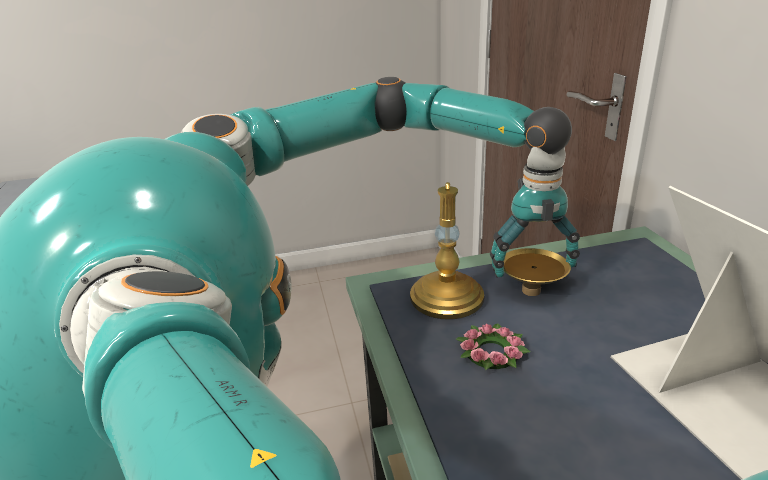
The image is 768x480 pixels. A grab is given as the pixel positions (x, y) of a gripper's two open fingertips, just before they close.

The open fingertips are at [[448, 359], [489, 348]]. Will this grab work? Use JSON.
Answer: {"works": true}

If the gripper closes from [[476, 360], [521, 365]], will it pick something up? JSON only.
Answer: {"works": false, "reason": "finger_hits_object"}

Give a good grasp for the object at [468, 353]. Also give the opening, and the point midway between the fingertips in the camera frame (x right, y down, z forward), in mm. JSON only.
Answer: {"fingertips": [[486, 349], [511, 376]], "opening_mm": 65, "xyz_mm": [168, 180, 794]}

